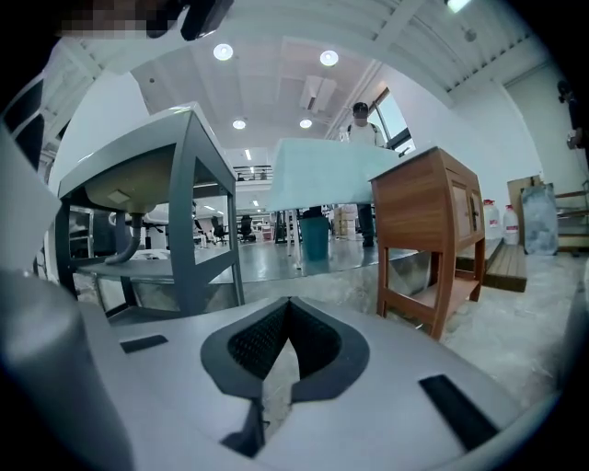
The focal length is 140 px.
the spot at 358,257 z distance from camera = 88 centimetres
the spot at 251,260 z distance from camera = 106 centimetres
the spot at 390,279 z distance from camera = 67 centimetres
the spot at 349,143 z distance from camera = 76 centimetres
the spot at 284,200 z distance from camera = 70 centimetres
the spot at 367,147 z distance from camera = 77 centimetres
